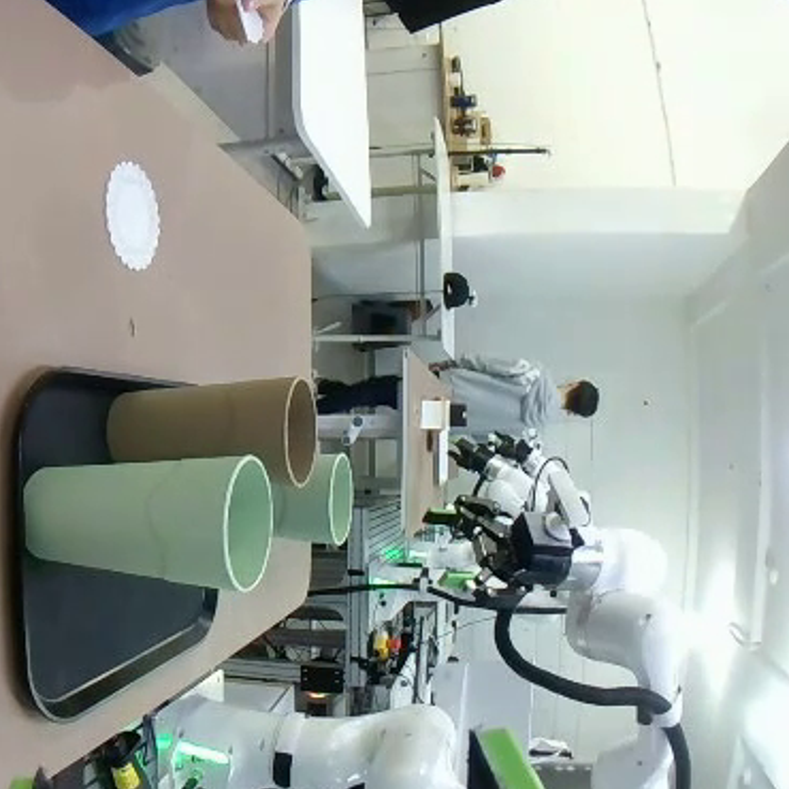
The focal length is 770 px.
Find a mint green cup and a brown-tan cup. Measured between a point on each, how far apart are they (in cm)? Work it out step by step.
Mint green cup: at (314, 512), depth ≈ 62.7 cm
Brown-tan cup: at (267, 416), depth ≈ 55.2 cm
Offset in the image plane ≈ 8.1 cm
Depth offset = 62.7 - 55.2 = 7.5 cm
Distance = √(offset in the image plane² + depth offset²) = √(8.1² + 7.5²) = 11.0 cm
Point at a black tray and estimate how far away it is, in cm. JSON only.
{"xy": [92, 630], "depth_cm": 60.2}
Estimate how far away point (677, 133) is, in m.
3.514
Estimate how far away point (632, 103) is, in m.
3.586
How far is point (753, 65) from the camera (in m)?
3.259
